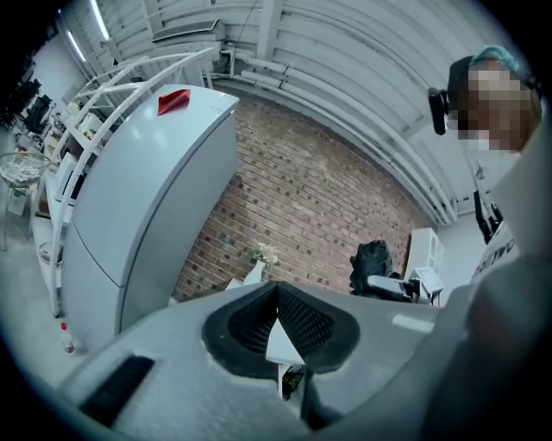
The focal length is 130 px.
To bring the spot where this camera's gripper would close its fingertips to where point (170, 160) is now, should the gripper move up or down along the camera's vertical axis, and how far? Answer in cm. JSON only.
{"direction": "up", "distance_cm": 23.6}

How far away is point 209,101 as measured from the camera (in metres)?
0.415

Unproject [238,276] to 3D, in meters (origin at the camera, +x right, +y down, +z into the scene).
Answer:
(-0.266, 0.451, 0.884)

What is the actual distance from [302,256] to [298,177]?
26.38 inches

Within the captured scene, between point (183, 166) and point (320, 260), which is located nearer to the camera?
point (183, 166)

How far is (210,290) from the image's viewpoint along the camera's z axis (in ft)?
2.702

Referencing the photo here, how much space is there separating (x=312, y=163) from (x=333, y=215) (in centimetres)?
53.8

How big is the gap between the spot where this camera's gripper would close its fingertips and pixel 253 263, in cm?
88.2

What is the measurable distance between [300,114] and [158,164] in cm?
159.8

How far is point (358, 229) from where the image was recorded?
1.145 meters

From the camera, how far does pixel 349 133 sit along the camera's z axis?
1.343 meters

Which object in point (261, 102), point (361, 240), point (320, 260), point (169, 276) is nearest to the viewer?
point (169, 276)

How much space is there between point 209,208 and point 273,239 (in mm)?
515

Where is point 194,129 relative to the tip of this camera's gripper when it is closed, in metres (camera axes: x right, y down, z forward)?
(-0.302, -0.367, 0.275)

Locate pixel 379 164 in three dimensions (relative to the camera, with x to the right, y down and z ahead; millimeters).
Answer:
(1408, -676, 1428)

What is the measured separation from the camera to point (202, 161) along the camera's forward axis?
1.605 ft

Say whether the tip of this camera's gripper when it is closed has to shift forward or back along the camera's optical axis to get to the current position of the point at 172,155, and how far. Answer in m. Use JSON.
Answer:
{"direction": "forward", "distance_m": 0.247}

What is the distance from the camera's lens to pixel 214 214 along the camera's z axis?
941 millimetres

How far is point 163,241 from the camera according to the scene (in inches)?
17.90

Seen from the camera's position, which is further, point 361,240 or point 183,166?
point 361,240

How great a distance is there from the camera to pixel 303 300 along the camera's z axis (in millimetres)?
75

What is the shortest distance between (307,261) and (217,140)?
994 millimetres

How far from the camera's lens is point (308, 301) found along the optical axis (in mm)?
73

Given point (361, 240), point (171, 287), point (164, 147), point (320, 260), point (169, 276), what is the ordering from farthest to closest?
point (361, 240) → point (320, 260) → point (171, 287) → point (169, 276) → point (164, 147)

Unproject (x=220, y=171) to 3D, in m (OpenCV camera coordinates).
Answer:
(-0.319, -0.253, 0.714)

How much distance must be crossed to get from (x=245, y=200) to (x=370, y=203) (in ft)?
4.222
